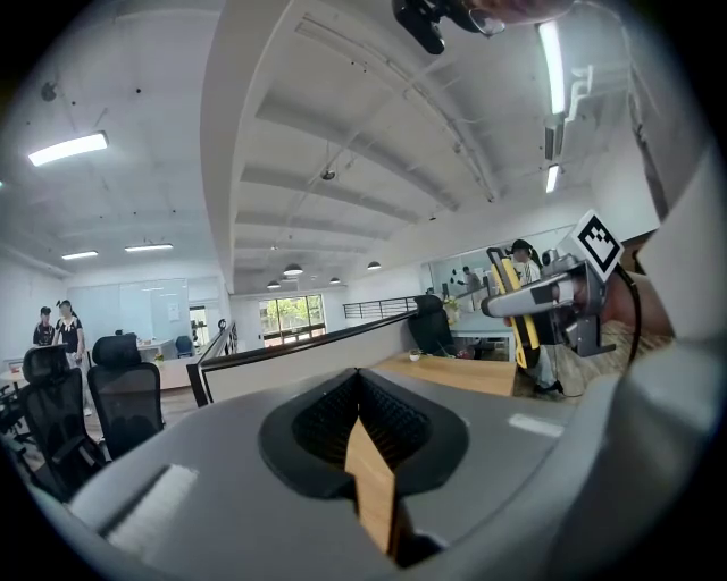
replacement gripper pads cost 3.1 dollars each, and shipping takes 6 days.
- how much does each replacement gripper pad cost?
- each pad costs 3.1 dollars.
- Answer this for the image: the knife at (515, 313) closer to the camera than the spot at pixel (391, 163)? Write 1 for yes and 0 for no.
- 1
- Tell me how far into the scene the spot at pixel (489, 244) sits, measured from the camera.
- 4.54 m.
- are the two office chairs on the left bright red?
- no, they're black
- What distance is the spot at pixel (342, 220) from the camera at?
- 5.24 m.
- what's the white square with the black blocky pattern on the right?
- it's a printed fiducial marker, like the ones used for tracking.
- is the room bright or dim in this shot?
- bright, with ceiling lights on
